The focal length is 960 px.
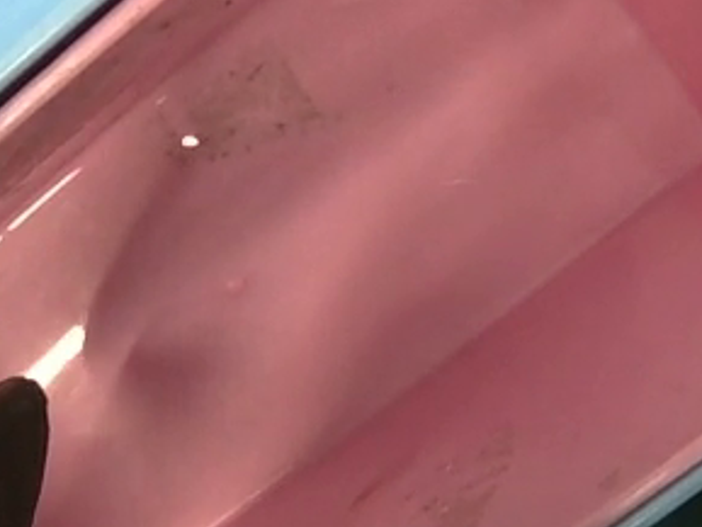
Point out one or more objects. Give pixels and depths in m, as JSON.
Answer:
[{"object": "pink bin", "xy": [533, 166], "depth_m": 0.162}]

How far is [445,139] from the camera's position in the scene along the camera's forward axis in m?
0.161

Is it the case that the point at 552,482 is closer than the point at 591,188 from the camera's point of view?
Yes

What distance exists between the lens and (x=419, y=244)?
6.48 inches

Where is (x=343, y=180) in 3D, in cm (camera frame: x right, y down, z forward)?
(-0.1, -1.4, 16.2)

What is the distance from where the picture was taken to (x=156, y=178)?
0.527 ft

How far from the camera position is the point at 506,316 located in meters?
0.165

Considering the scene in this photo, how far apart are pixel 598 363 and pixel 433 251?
0.045 m

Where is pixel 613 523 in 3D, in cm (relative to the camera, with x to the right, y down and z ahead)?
(2.7, 2.7, 10.0)

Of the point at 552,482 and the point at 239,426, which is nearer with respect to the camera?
the point at 552,482

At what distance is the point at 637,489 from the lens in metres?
0.099

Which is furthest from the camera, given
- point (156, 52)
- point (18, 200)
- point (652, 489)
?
point (18, 200)

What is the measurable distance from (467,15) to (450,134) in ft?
0.064

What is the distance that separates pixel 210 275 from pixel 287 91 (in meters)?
0.034

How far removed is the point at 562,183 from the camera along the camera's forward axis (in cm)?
16.3

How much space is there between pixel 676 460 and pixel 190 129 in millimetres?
96

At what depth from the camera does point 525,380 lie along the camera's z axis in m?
0.139

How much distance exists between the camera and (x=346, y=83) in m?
0.159
